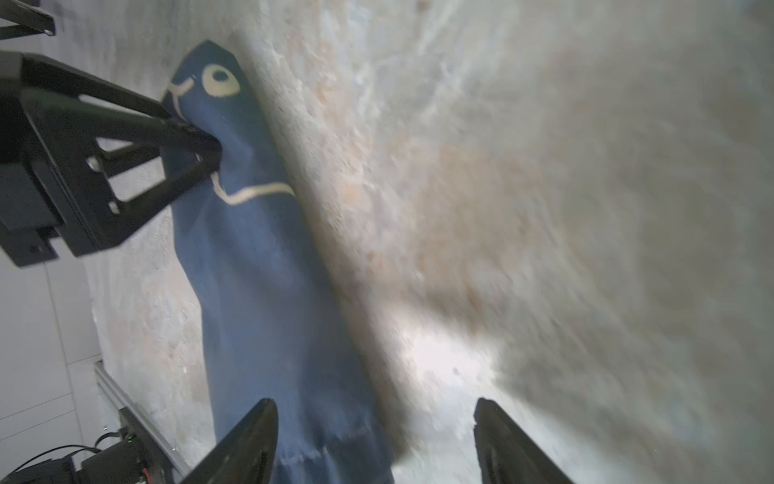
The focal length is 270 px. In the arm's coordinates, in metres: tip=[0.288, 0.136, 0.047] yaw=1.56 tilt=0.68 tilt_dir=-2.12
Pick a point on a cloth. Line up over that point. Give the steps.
Cloth: at (278, 345)
Where the gripper would land: (423, 361)
Error right in the image ≈ -0.061 m
Error up in the image ≈ 0.003 m
Image right, in the arm's axes = (cos(yaw), sin(yaw)) = (cos(1.56), sin(1.56)) = (0.011, 1.000)
Image up, in the arm's axes = (-sin(yaw), cos(yaw)) = (-1.000, 0.011)
Move = error right * image right + error up * image up = -0.061 * (0.011, 1.000) + 0.003 * (-1.000, 0.011) = (-0.004, -0.061) m
Target = tip + move = (0.288, 0.136) + (-0.004, -0.061) = (0.284, 0.075) m
Distance to move = sqrt((-0.004)^2 + (-0.061)^2) = 0.061 m
Lined up before moving (within 0.02 m)? 0.061 >= 0.02, so no
